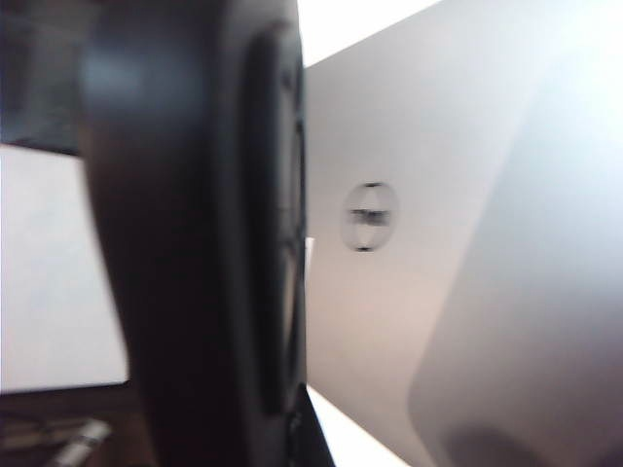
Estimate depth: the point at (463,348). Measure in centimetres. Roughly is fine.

19 centimetres

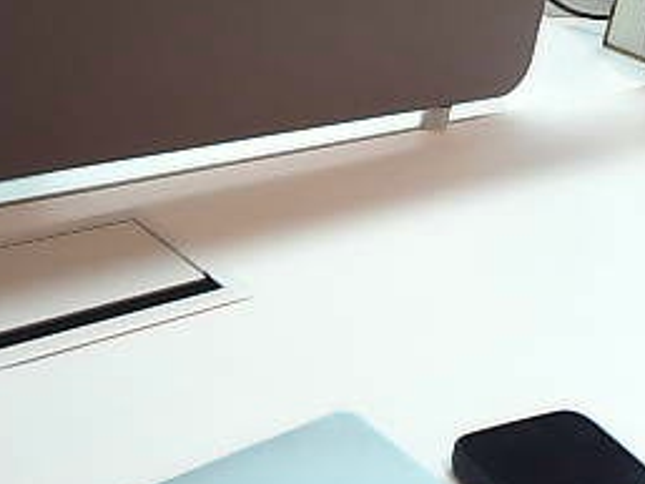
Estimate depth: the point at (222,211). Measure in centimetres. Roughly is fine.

73 centimetres

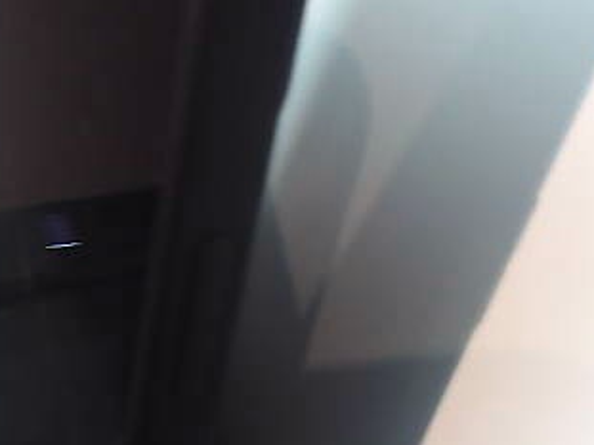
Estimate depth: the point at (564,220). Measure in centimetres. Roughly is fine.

10 centimetres

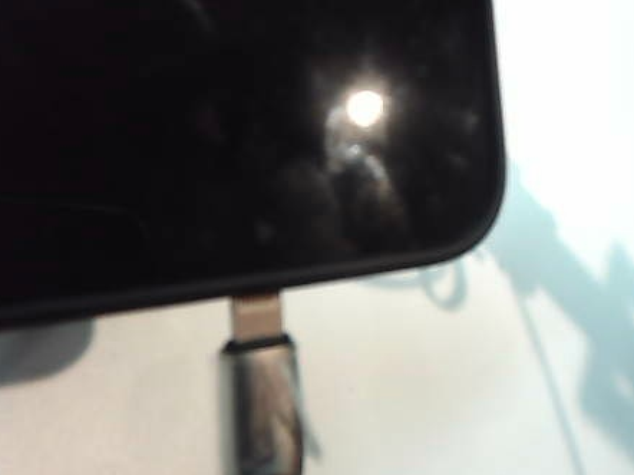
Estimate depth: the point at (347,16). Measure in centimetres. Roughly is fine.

8 centimetres

